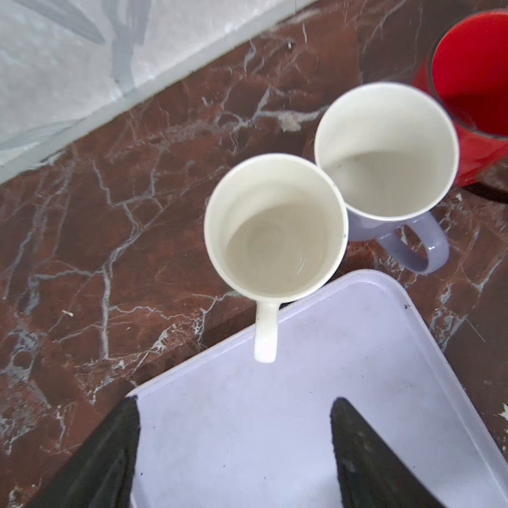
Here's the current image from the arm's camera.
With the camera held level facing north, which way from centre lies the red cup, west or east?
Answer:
east
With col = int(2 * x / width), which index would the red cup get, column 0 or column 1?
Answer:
column 1
